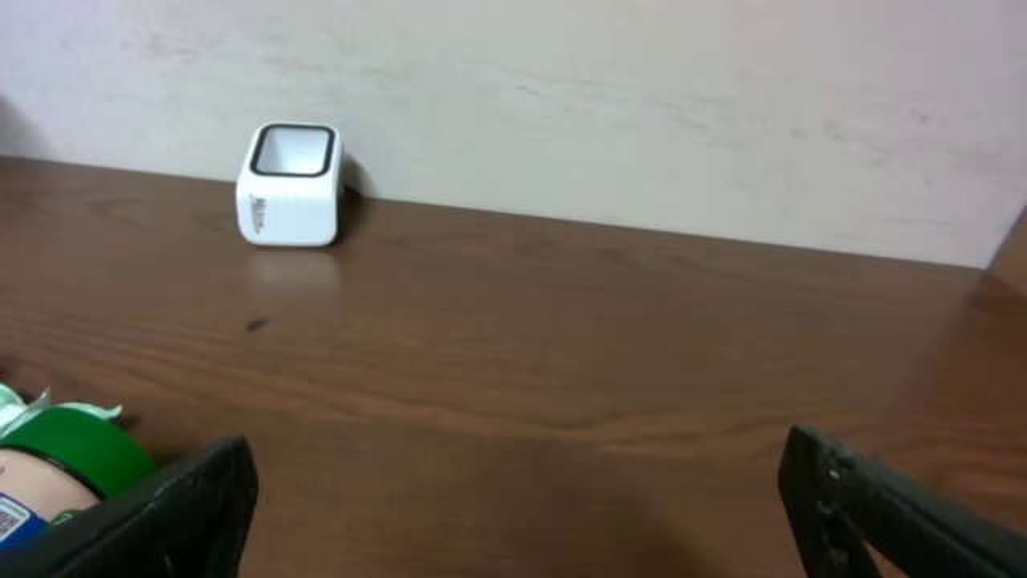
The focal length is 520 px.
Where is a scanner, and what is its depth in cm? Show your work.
Pixel: (289, 183)
Edges: (238, 181), (337, 187)
Apparent span = sqrt((337 - 238)^2 + (187 - 181)^2) = 99 px
True span: about 8.5 cm
Distance = focal length * true span / apparent span = 520 * 8.5 / 99 = 44.6 cm
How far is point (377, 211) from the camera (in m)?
0.573
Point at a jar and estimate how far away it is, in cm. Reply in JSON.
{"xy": [58, 458], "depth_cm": 20.3}
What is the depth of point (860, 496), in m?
0.074
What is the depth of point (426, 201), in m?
0.598
